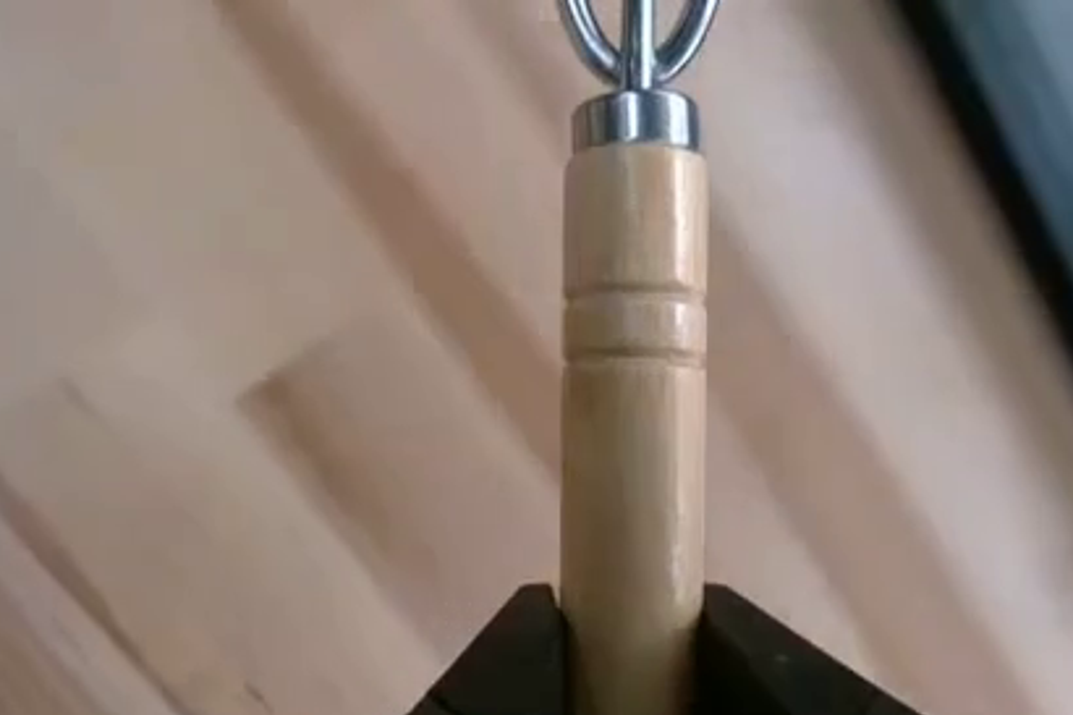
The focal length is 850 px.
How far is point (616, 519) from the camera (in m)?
0.087
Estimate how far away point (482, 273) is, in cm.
17.9
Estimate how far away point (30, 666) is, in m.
0.158
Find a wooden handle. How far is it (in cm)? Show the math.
Position in the image: (634, 218)
Edge pixels: (564, 542), (703, 544)
Apparent span = √((703 − 564)² + (544 − 542)²) = 139 px
Physical span ≈ 1.5 cm
Depth = focal length × physical span ÷ apparent span = 850 × 1.5 ÷ 139 = 9.2 cm
